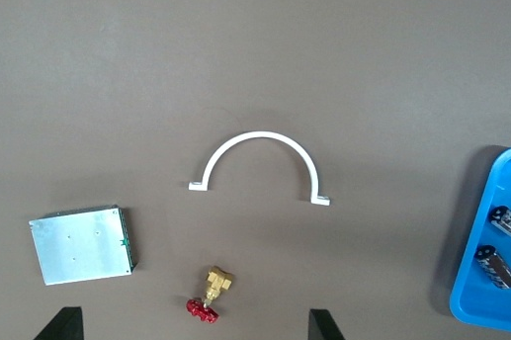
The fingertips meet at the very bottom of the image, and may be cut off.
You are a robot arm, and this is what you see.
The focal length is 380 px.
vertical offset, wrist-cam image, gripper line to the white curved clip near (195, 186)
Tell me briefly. Shift 2.8 cm up to line up.
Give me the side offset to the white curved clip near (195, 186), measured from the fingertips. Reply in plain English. Roughly 2.4 cm to the left for the white curved clip near (195, 186).
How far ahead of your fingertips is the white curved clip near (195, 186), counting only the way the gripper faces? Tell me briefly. 37.3 cm along the approach axis.
